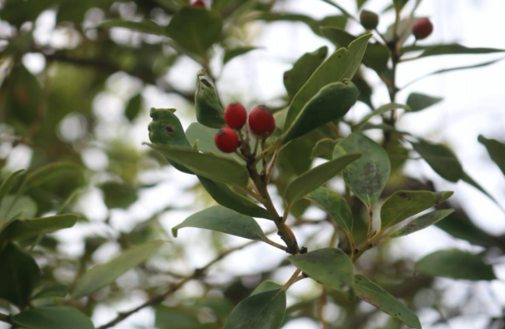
From where this photo was taken, how far away is the green leaf near (206, 164) in mm? A rough figure will do. It's roughly 251 millimeters from the lens.
i need the depth for the berry cluster near (239, 122)
Answer in mm. A rough figure will do. Depth: 267 millimeters.
need distance the berry cluster near (239, 122) to the green leaf near (206, 164)
Answer in mm. A rough figure will do. It comes to 24 millimeters.
Am I right that the berry cluster near (239, 122) is wider than 30 millimeters? no
